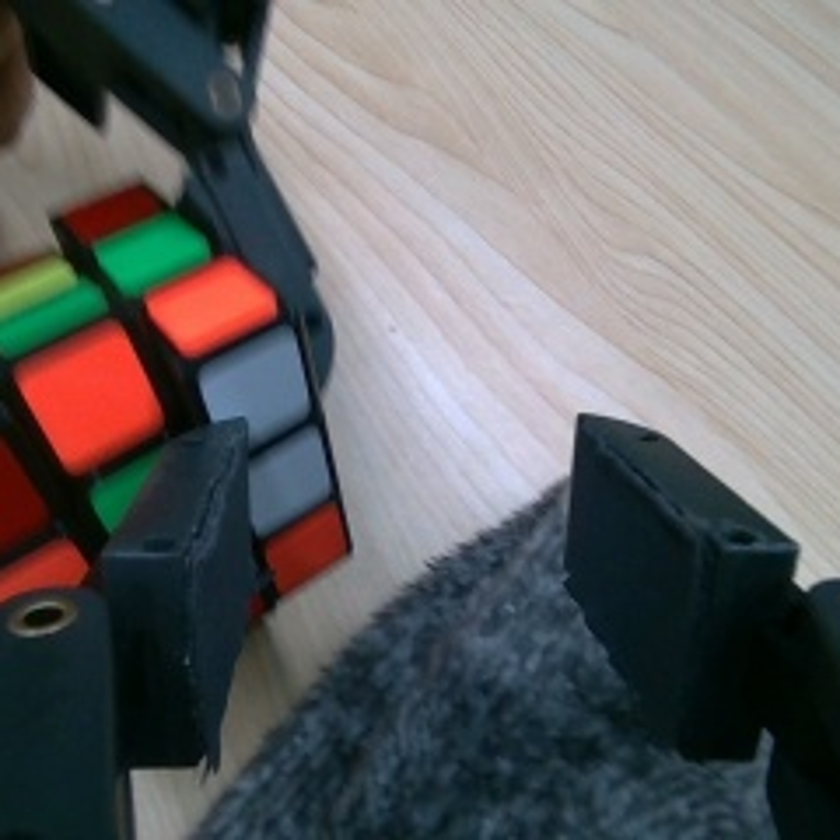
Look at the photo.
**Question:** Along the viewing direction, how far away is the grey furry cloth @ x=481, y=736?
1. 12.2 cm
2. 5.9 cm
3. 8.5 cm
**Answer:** 1

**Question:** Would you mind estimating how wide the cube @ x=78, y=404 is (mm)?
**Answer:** 15 mm.

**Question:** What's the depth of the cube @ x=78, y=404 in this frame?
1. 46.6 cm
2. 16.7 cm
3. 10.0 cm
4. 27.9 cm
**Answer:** 3

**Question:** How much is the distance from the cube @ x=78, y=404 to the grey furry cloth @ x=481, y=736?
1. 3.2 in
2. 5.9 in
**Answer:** 1

